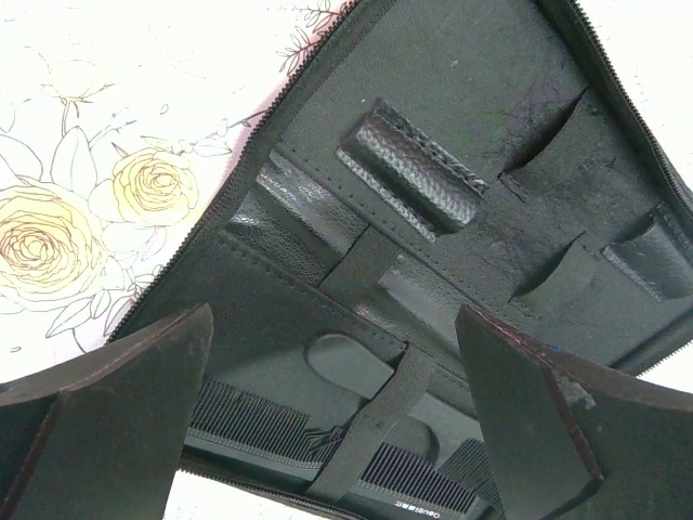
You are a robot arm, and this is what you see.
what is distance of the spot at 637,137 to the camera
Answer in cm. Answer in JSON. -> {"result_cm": 16.1}
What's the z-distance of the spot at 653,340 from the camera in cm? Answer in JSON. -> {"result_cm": 21.1}
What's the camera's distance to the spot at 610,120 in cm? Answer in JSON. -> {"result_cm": 15.8}
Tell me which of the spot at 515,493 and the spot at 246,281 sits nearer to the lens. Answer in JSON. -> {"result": "spot at 515,493"}
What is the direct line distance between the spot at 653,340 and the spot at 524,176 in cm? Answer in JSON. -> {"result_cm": 12.4}
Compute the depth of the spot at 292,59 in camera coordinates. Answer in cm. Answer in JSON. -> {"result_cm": 14.2}
